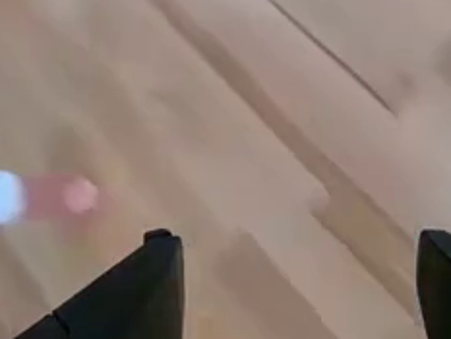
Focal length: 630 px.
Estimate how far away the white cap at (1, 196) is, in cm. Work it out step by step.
True span: about 2.6 cm
Endpoints: (1, 171), (1, 223)
Apparent span = 223 - 171 = 52 px
Distance = focal length * true span / apparent span = 630 * 2.6 / 52 = 31.5 cm
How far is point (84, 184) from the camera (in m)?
0.349
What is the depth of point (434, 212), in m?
0.252
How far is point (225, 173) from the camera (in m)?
0.310
